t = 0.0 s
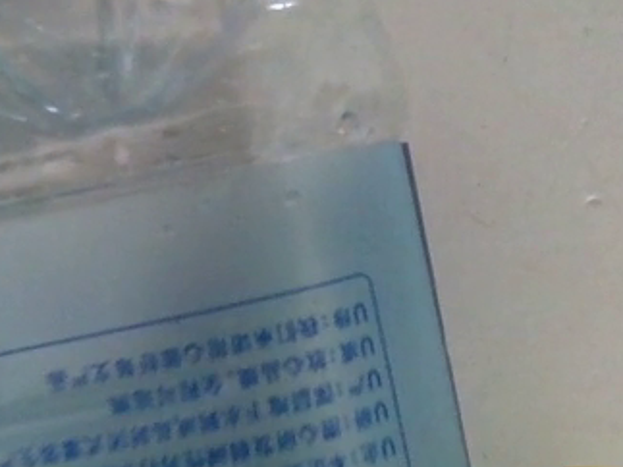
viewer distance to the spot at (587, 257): 0.12 metres
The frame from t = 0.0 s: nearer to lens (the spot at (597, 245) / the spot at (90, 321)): the spot at (90, 321)
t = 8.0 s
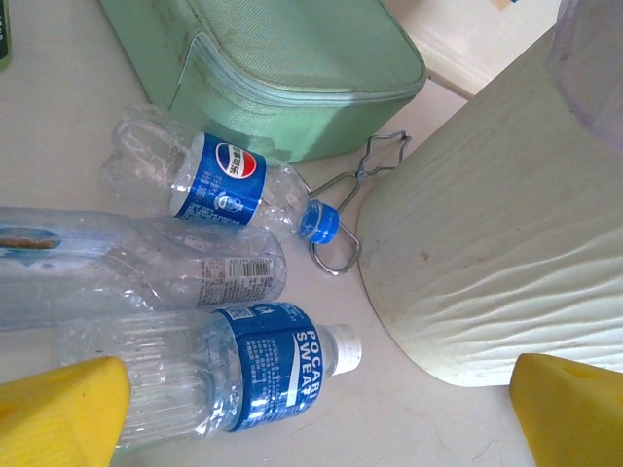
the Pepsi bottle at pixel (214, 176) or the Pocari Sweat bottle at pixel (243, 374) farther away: the Pepsi bottle
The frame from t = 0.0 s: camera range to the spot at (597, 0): 0.11 metres
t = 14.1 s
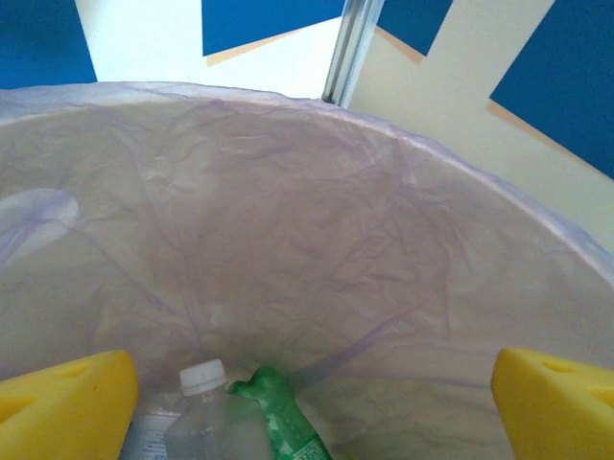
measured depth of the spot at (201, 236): 0.17 metres
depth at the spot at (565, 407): 0.07 metres
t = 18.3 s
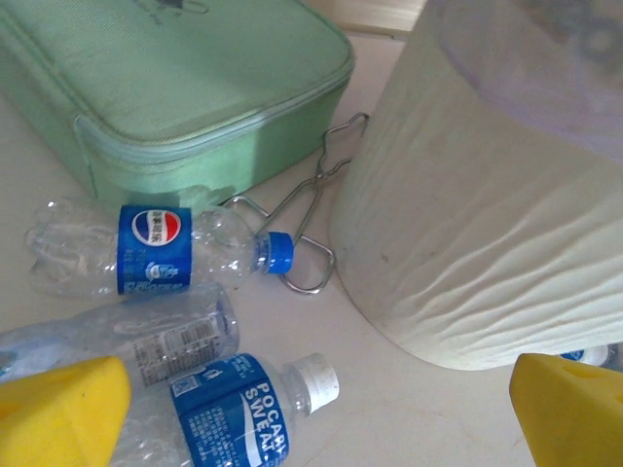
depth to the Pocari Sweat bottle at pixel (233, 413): 0.18 metres
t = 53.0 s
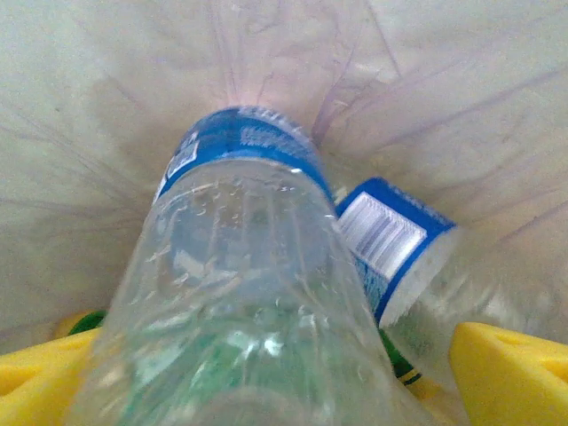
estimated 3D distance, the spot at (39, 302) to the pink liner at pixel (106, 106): 0.10 metres
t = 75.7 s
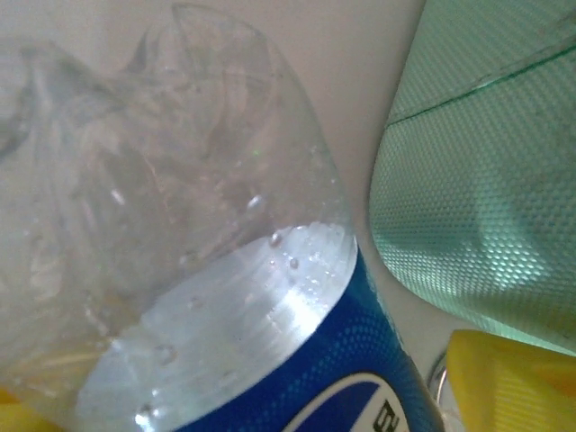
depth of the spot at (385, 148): 0.11 metres
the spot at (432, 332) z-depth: 0.12 metres
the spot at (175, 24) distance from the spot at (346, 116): 0.06 metres
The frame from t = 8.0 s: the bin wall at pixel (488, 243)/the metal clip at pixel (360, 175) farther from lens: the metal clip
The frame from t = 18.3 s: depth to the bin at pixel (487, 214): 0.17 metres
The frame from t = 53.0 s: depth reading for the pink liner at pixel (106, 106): 0.14 metres
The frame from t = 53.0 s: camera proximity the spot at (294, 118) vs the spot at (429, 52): the spot at (294, 118)
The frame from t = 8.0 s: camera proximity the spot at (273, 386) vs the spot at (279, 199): the spot at (273, 386)
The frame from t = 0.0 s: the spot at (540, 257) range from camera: 0.11 metres
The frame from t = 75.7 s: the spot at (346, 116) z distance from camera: 0.11 metres
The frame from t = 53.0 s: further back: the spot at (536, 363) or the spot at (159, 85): the spot at (159, 85)
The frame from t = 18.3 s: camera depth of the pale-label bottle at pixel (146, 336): 0.20 metres
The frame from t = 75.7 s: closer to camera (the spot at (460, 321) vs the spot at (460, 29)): the spot at (460, 29)
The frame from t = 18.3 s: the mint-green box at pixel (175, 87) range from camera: 0.24 metres
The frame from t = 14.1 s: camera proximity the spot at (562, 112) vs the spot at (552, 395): the spot at (552, 395)
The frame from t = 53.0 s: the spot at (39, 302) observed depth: 0.17 metres
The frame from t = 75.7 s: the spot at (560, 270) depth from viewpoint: 0.06 metres
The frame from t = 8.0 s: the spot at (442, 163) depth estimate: 0.26 metres
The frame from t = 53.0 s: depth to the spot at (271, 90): 0.16 metres
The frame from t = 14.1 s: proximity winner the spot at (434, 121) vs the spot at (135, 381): the spot at (135, 381)
